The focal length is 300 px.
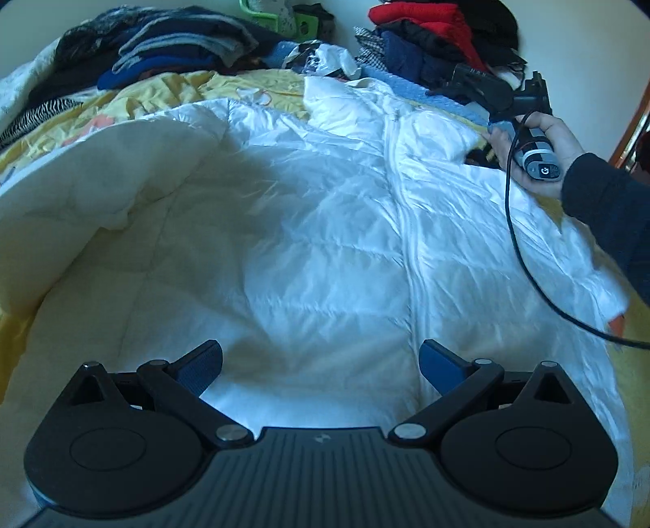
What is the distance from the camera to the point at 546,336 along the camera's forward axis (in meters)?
0.194

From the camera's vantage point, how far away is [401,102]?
33.4 cm

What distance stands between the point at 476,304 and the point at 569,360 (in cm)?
10.7

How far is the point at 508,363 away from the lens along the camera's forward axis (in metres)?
0.176

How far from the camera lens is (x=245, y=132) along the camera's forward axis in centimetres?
26.5

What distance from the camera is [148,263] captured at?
0.554 feet

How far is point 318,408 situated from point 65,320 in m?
0.155

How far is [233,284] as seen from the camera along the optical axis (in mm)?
177

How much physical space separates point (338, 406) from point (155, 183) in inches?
6.98

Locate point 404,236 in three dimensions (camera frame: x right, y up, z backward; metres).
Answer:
(0.064, 0.026, -0.231)

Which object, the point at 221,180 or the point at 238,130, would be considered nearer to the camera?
the point at 221,180

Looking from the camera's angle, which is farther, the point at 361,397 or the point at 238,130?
the point at 238,130

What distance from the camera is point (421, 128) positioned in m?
0.309

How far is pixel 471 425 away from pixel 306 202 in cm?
19.8

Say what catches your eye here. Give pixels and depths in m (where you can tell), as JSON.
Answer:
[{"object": "white quilted jacket", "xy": [325, 228], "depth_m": 0.217}, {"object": "yellow bedspread", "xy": [171, 87], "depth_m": 0.363}, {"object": "dark sleeve", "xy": [609, 207]}, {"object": "black cable", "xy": [521, 260]}]

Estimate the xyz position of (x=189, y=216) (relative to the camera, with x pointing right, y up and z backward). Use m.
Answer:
(-0.093, 0.037, -0.197)

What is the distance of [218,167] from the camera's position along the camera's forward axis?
0.232 m
